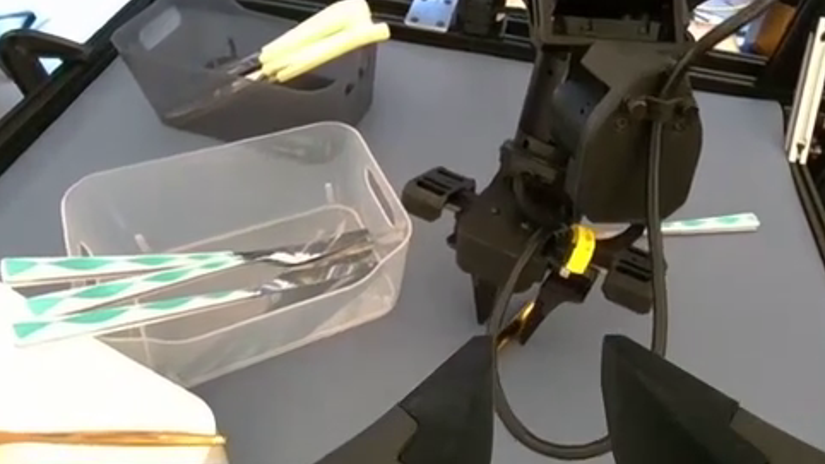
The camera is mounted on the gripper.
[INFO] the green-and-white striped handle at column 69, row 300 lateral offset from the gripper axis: Left by 23.5 cm.
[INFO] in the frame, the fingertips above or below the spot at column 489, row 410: Above.
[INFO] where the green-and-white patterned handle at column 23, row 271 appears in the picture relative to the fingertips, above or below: Above.
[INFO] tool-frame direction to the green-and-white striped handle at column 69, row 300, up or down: Down.
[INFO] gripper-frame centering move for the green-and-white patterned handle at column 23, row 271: Left by 26.3 cm and down by 5.0 cm.
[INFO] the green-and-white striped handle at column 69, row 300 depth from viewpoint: 29.0 cm.
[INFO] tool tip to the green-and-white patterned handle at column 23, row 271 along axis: 17.6 cm.
